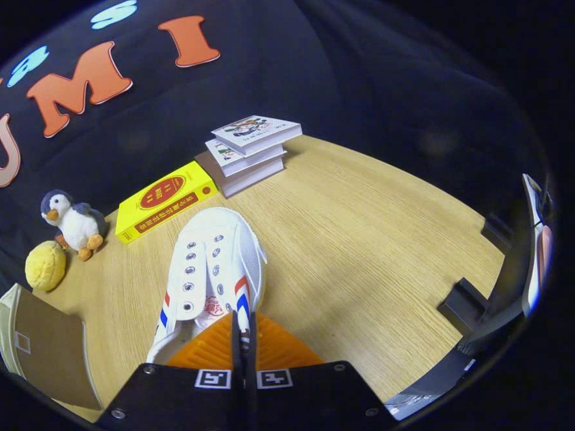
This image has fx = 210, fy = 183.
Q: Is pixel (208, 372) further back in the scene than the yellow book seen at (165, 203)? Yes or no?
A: no
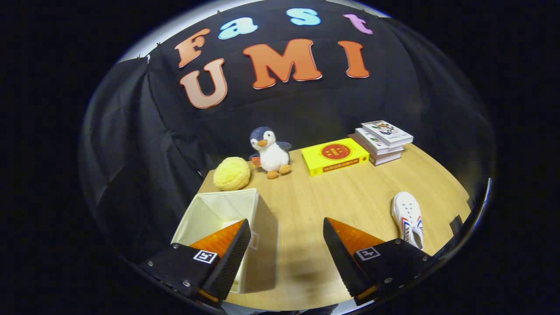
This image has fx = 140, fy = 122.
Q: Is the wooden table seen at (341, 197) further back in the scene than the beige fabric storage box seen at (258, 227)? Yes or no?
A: yes
